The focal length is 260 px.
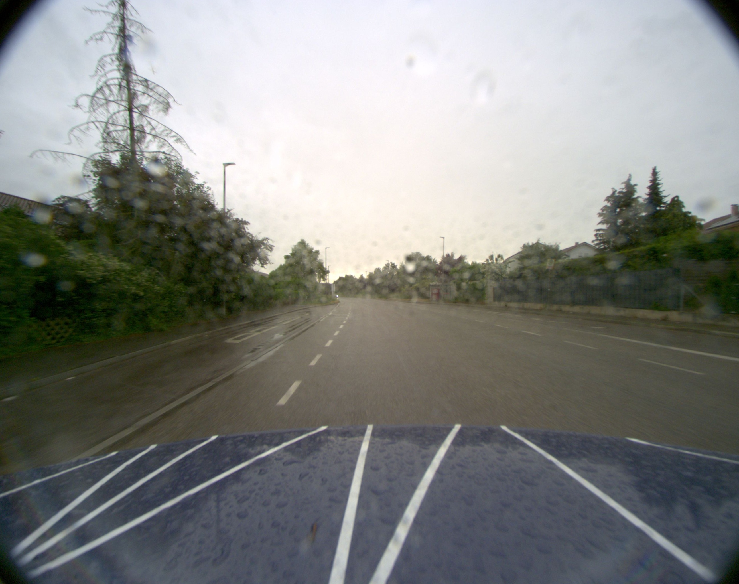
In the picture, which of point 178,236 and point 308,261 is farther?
point 308,261

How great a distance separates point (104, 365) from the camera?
18.1 feet

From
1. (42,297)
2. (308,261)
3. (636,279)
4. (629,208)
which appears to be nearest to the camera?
(42,297)

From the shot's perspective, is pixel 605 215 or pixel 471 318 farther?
pixel 605 215

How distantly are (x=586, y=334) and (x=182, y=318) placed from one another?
15.6m

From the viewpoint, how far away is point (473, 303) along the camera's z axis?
2674cm

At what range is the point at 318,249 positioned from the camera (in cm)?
5182

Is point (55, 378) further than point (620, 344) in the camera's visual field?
No

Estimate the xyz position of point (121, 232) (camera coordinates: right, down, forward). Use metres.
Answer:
(-10.32, -2.57, 10.73)

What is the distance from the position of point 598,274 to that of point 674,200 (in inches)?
1008

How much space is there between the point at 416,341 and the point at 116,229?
13.7 m

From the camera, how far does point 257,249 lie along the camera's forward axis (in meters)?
12.2

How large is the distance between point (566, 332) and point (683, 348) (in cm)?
295

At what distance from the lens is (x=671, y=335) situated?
8360 millimetres

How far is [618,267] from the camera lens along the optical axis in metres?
12.3

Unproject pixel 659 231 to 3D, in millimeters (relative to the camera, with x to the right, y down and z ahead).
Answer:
(27440, -6029, 24676)

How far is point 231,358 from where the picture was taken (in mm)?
6771

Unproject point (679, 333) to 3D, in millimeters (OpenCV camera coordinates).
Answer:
(9971, 1253, 8382)

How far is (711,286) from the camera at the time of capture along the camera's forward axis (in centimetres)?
912

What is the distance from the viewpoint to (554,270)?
16.5 metres

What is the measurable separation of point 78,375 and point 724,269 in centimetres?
1909

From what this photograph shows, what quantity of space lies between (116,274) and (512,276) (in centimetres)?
2445

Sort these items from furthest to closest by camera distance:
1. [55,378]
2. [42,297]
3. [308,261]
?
[308,261], [42,297], [55,378]
